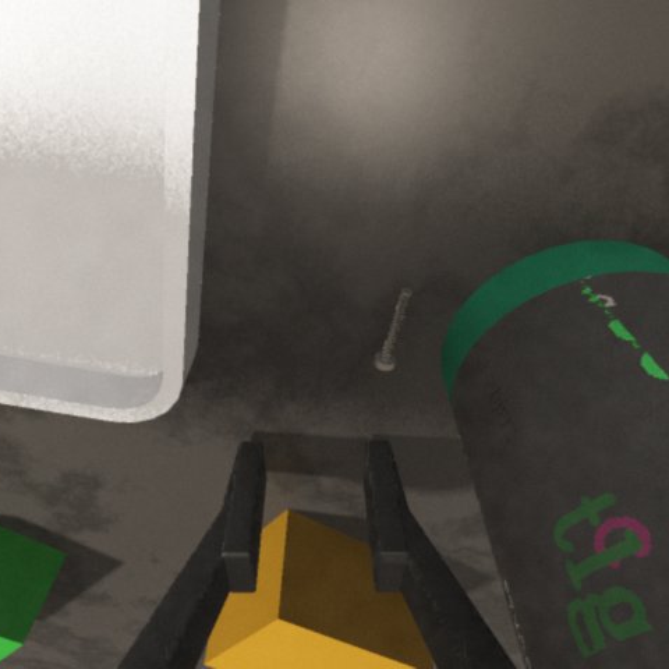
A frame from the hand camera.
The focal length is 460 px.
To be in line with the tray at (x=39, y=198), the fingertips should slide 6.1 centimeters left.
The lateral correction needed for the surface at (x=103, y=577) is to the left.
For the fingertips to be even with the surface at (x=103, y=577), the arm must advance 0.8 centimeters.
Measured at the fingertips, my distance to the block at (x=315, y=608) is 4.9 centimeters.
The lateral offset of the bolt from the gripper fingertips is 2.0 centimeters right.
